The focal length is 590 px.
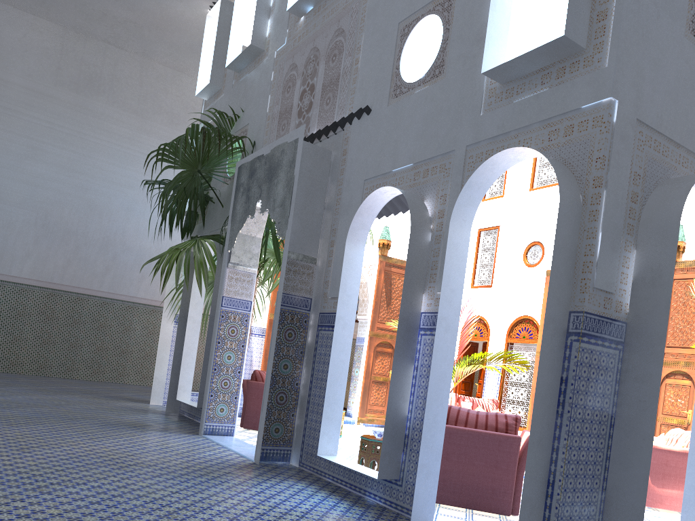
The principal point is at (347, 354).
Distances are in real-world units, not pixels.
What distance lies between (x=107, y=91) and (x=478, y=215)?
6.12m

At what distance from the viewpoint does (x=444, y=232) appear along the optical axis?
320cm

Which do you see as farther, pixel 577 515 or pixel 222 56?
pixel 222 56

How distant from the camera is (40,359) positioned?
8.90 m

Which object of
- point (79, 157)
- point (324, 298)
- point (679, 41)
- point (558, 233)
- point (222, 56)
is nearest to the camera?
point (558, 233)

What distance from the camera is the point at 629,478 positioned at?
2500 mm

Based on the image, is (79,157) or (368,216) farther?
(79,157)

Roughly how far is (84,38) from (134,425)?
22.7 feet

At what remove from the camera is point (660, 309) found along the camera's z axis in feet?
8.14

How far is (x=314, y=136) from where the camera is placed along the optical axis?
4608 mm

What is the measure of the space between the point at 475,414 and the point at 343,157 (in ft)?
6.64

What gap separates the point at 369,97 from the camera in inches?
158

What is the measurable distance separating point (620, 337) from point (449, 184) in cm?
124

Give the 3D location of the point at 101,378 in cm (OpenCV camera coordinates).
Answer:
(-388, 39, 938)

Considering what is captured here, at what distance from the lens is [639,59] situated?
8.29 ft

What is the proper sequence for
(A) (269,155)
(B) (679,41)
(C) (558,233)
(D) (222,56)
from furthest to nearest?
(D) (222,56), (A) (269,155), (B) (679,41), (C) (558,233)

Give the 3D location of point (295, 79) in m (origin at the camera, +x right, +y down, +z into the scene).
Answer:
(-0.44, -2.34, 5.06)

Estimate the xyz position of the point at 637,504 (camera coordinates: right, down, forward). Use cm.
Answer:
(120, 62, 246)

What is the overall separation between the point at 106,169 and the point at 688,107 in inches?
338

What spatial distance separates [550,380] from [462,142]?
57.1 inches

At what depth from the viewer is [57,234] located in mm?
8926

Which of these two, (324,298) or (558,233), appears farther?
(324,298)

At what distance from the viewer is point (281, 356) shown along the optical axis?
424cm
